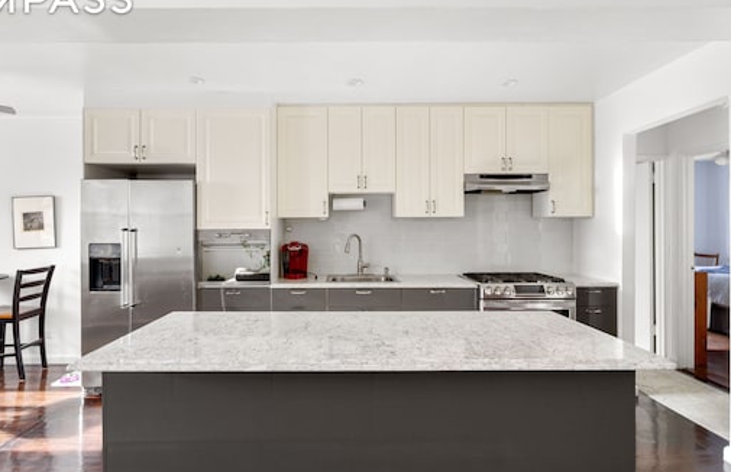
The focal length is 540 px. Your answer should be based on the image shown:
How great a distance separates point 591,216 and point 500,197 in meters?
0.80

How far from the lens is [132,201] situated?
417 centimetres

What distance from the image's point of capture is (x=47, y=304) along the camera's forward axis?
5080mm

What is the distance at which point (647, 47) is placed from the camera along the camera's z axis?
3.36 metres

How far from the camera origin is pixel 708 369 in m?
4.95

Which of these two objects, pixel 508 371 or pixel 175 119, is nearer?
pixel 508 371

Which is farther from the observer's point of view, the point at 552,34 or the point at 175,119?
the point at 175,119

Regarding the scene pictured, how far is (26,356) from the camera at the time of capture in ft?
16.5

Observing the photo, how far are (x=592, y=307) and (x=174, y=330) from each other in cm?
334

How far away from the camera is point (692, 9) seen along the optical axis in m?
2.06

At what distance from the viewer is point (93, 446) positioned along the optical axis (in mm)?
3124

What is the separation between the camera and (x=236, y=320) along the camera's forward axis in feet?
7.97

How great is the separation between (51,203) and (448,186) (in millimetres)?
3719

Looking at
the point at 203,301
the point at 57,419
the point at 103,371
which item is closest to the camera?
the point at 103,371

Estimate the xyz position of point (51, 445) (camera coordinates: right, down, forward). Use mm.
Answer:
(-1898, 1263, 3145)

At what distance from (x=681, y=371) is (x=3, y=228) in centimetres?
646

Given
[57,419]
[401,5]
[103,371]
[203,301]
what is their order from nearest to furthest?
1. [103,371]
2. [401,5]
3. [57,419]
4. [203,301]

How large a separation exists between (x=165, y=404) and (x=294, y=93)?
9.89 ft

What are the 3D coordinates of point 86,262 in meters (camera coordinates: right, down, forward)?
(-2.20, 0.21, 4.16)

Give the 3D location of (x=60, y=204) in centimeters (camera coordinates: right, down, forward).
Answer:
(-293, -30, 507)

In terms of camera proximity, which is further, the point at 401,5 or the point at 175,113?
the point at 175,113

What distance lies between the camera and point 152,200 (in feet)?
13.8

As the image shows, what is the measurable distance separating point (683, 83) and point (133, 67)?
3.59 m
